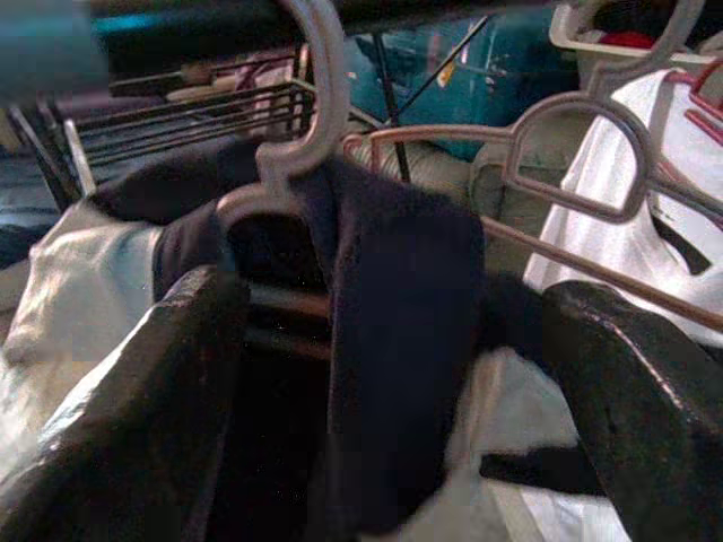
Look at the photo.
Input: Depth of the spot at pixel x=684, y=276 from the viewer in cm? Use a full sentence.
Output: Relative to the camera, the spot at pixel x=684, y=276 sits at a depth of 40 cm.
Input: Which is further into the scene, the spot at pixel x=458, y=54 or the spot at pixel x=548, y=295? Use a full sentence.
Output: When the spot at pixel x=458, y=54 and the spot at pixel x=548, y=295 are compared by camera distance, the farther is the spot at pixel x=458, y=54.
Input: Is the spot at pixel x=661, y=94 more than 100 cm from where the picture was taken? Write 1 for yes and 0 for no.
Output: 0
